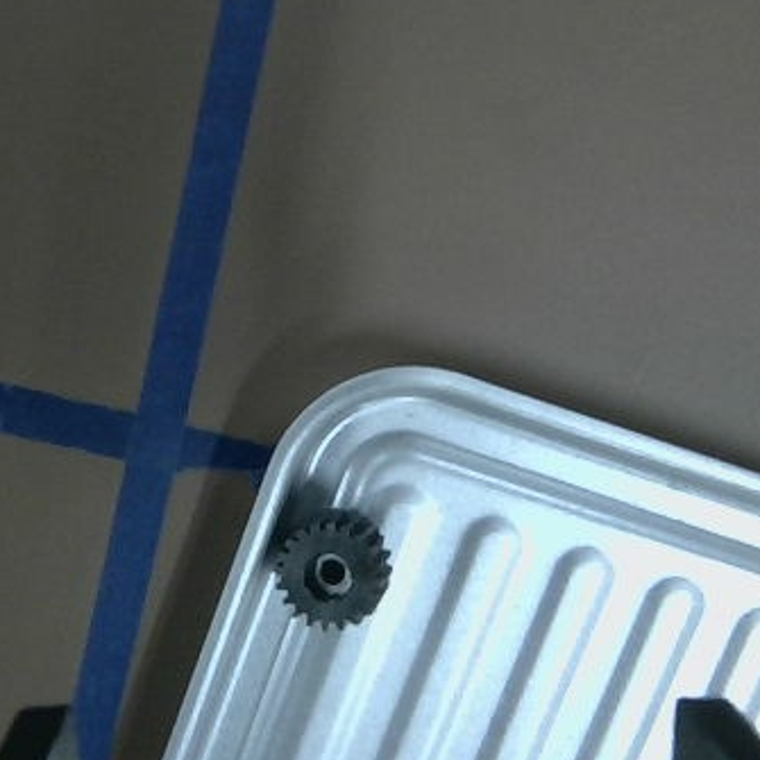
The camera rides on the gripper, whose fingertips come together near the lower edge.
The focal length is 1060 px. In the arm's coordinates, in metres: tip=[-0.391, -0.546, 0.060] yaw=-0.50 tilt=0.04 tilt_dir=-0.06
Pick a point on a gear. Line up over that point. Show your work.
Gear: pixel (334, 570)
Spot straight below the gripper: (343, 632)
Offset right in the image ≈ -0.001 m
Offset up in the image ≈ 0.011 m
Image right, in the arm's axes = (cos(yaw), sin(yaw)) = (cos(-0.50), sin(-0.50)) = (0.878, -0.479)
Image up, in the arm's axes = (-sin(yaw), cos(yaw)) = (0.479, 0.878)
Move = offset right × image right + offset up × image up = -0.001 × (0.878, -0.479) + 0.011 × (0.479, 0.878) = (0.004, 0.010) m
New position = tip + move = (-0.391, -0.546) + (0.004, 0.010) = (-0.387, -0.536) m
Distance to move = √(0.004² + 0.010²) = 0.011 m
Lined up to begin with (within 0.02 m)? 0.011 < 0.02, so yes
